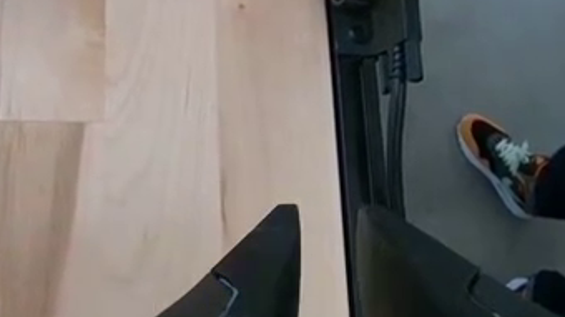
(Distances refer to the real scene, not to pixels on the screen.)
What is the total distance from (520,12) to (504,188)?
1.624 feet

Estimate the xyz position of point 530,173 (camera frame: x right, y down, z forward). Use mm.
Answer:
(533, 32, 1146)

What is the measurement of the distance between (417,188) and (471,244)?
0.17 meters

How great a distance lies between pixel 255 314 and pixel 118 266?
0.14 meters

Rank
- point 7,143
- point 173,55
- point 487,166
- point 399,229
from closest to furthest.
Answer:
point 399,229, point 7,143, point 173,55, point 487,166

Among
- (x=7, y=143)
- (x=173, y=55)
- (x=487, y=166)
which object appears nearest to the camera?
(x=7, y=143)

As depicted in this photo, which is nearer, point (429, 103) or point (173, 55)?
point (173, 55)

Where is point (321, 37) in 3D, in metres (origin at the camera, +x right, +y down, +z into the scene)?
(0.017, -0.054, 0.237)

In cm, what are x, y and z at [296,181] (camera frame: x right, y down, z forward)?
(0.6, 0.9, 22.1)

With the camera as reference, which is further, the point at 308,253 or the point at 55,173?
the point at 308,253

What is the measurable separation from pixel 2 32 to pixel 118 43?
0.134 feet

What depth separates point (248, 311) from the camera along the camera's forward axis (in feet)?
0.21

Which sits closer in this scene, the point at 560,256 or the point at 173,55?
the point at 173,55

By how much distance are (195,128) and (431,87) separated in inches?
43.09

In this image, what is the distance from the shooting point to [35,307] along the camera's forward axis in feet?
0.60

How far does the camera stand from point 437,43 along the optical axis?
1.26 meters

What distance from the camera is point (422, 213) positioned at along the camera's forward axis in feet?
3.80

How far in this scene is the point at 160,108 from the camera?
20.9cm

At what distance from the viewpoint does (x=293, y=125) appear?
0.23 meters

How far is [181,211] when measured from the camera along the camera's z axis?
205 mm

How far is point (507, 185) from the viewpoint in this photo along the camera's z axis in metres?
1.17

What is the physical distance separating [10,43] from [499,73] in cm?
128.0

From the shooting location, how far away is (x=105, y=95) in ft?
0.67
